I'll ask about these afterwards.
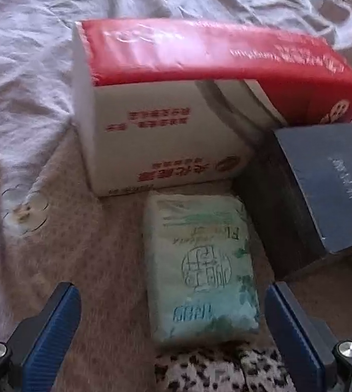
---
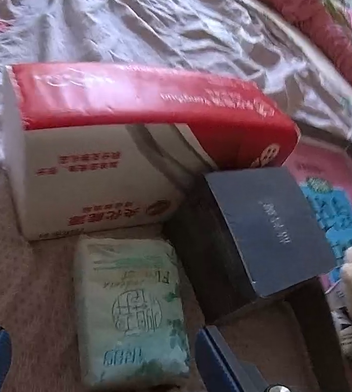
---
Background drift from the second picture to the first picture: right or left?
right
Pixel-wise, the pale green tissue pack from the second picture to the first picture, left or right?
right
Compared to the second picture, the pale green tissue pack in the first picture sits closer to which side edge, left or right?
right
